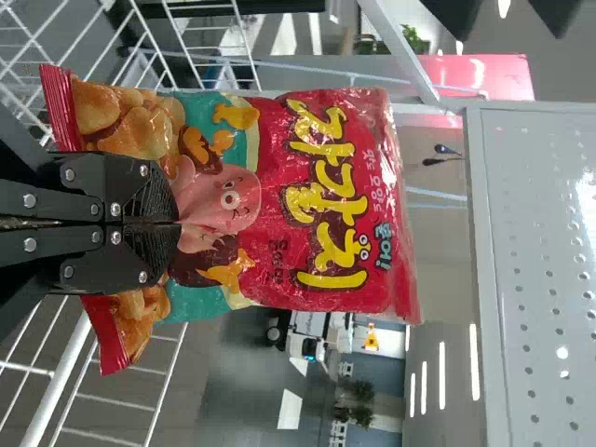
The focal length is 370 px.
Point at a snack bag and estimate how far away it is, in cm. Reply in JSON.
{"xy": [289, 183], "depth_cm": 19.7}
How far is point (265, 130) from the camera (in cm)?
20.2
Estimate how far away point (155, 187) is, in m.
0.158
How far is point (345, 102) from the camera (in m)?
0.240
